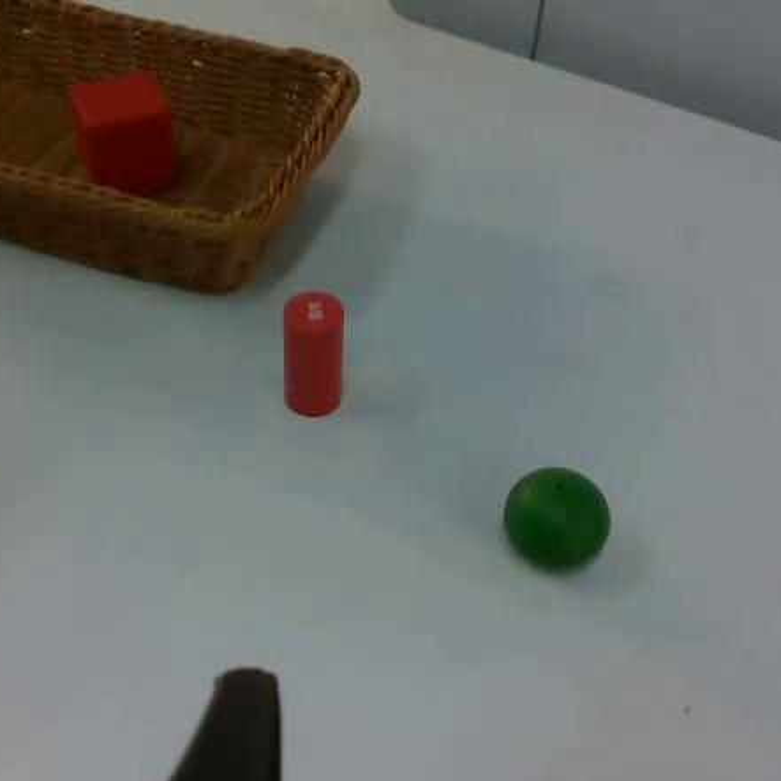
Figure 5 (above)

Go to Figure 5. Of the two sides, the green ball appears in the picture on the right.
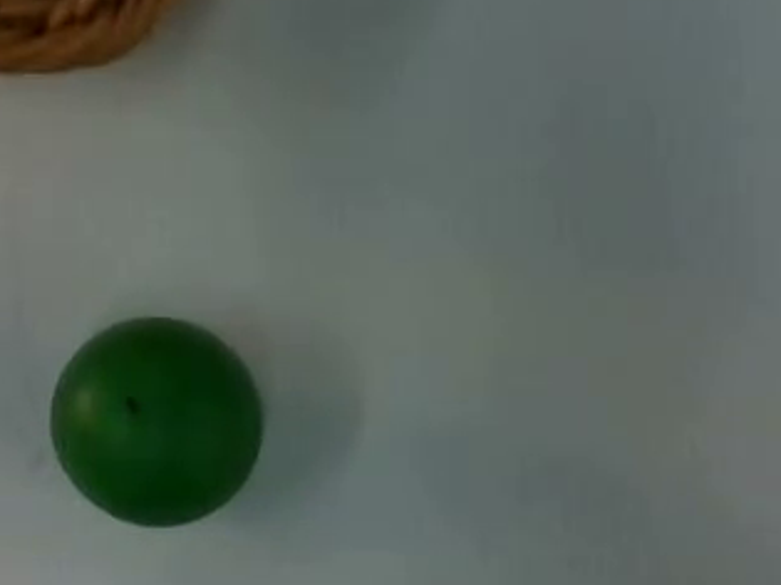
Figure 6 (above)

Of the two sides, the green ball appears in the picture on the left.
